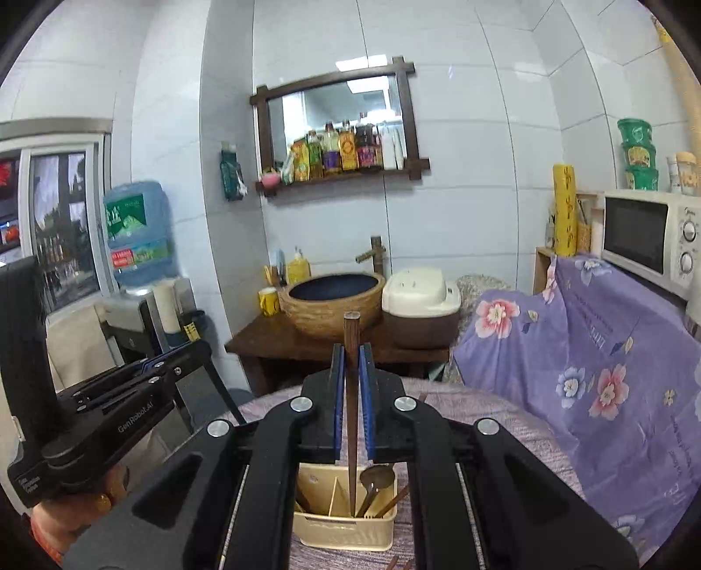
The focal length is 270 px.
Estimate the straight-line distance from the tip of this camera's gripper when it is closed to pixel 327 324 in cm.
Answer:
72.1

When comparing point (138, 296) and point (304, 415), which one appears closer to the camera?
point (304, 415)

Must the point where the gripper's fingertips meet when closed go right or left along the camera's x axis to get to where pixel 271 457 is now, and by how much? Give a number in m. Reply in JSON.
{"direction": "left", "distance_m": 0.021}

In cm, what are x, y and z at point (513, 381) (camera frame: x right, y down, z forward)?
(47.0, 28.3, 63.8)

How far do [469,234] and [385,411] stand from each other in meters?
1.136

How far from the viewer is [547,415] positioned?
56.7 centimetres

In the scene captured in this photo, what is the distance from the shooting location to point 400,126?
39.23 inches

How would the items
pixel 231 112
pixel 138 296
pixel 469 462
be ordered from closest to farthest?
pixel 469 462
pixel 138 296
pixel 231 112

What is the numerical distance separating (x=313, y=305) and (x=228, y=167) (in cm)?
63.5

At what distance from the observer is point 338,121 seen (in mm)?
1045

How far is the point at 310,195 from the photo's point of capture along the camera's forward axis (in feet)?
3.791

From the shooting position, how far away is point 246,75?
3.165ft

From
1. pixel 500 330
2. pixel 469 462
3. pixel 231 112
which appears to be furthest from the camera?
pixel 231 112

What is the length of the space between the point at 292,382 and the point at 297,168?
0.907 metres

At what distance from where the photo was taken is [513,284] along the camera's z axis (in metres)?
1.087

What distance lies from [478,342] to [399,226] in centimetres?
61.1

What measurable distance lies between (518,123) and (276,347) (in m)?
1.359

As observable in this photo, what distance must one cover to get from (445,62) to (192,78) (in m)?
1.073

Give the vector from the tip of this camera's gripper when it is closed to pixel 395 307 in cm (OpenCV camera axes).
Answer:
(12.0, 3.0, 59.7)

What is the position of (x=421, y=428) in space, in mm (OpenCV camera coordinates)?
(20, 42, 68)

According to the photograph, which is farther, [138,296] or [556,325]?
[138,296]

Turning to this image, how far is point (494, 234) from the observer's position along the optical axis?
1044mm

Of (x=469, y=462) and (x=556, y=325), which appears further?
(x=556, y=325)

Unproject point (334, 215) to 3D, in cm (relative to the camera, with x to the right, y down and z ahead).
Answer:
(-7.5, -30.1, 116.4)

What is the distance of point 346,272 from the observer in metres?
1.147

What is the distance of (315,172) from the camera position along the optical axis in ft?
3.428

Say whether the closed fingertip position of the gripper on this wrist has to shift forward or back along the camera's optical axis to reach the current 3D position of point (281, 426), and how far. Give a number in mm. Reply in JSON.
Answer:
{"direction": "back", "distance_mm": 61}
